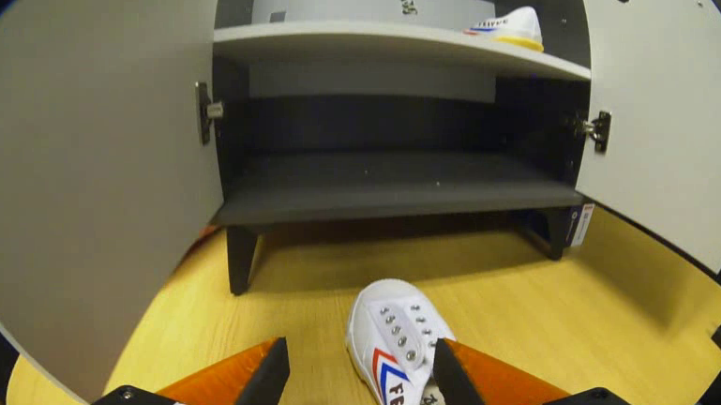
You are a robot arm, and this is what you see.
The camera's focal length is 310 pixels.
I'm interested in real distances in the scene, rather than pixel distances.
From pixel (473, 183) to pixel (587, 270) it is 255 millimetres.
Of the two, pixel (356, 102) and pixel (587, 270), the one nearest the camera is pixel (587, 270).
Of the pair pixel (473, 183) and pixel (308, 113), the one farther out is pixel (308, 113).
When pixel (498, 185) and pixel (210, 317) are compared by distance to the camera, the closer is pixel (210, 317).
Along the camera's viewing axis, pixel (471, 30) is 327 millimetres out.
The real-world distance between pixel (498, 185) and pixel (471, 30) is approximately 247 millimetres.
